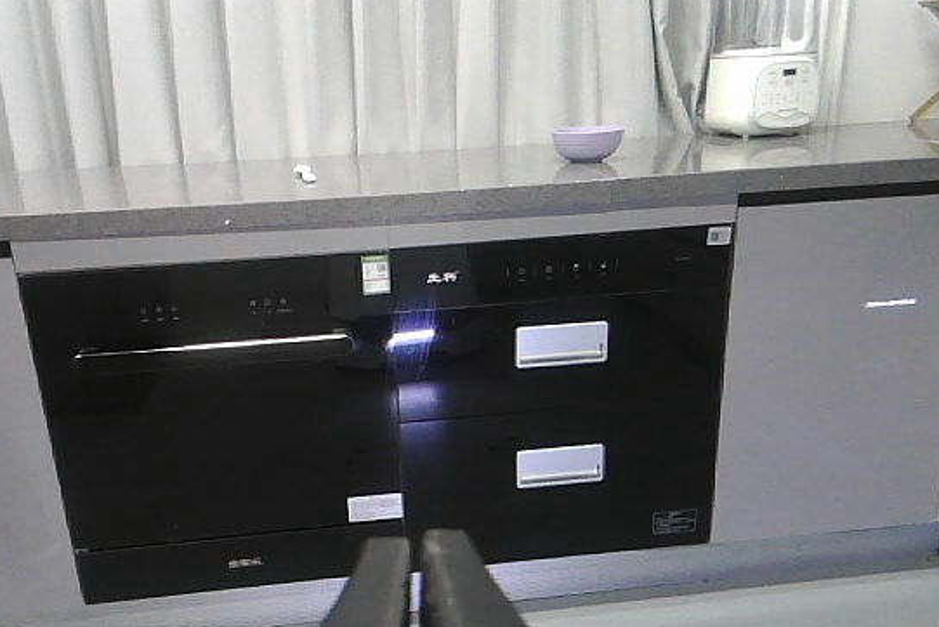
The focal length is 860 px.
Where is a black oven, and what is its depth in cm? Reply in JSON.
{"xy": [212, 414], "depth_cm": 144.5}
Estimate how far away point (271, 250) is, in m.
1.37
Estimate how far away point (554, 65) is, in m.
1.91
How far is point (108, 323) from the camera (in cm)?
137.4
